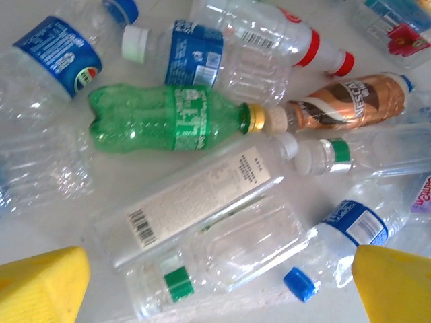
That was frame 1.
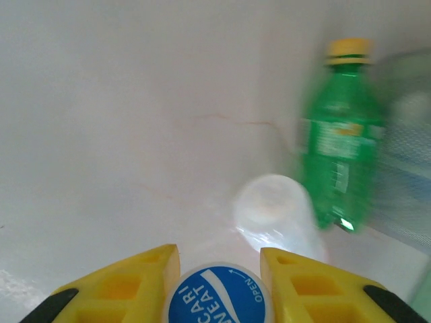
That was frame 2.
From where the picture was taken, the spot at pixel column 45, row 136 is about 14.6 cm away.
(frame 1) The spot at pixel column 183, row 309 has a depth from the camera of 25.6 cm.
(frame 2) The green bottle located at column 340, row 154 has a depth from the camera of 21.1 cm.
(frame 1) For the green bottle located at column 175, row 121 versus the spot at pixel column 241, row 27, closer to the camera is the green bottle located at column 175, row 121.
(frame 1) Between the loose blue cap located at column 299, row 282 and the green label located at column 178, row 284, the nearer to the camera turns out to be the green label.
